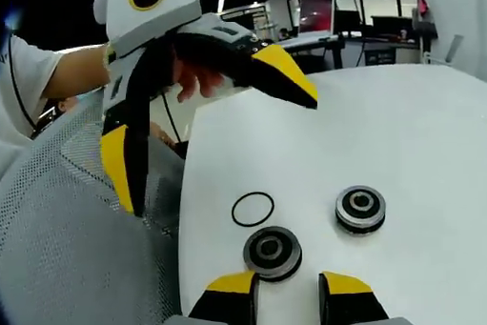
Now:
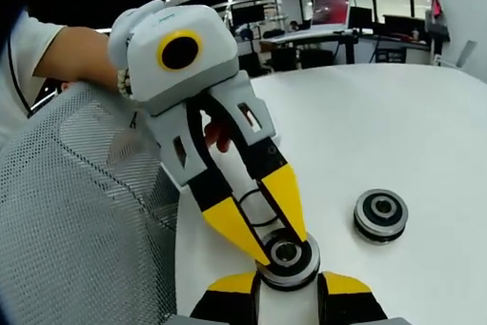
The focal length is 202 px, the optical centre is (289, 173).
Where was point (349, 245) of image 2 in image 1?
[332, 238]
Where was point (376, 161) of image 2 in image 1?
[358, 161]
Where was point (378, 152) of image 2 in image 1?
[361, 152]
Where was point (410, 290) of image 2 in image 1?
[391, 277]
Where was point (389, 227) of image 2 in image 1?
[367, 219]
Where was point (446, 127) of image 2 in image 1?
[430, 123]
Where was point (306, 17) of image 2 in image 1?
[295, 23]
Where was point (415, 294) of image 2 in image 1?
[397, 281]
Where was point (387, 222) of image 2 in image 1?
[365, 215]
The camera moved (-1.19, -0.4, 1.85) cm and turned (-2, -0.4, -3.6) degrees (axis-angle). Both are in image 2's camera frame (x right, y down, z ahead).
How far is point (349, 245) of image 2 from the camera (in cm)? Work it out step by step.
Match in image 1: (332, 238)
Lens distortion: too large to triangulate
Depth ≈ 13.7 cm
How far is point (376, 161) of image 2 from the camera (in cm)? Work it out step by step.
Match in image 1: (358, 161)
Lens distortion: too large to triangulate
Depth ≈ 20.3 cm
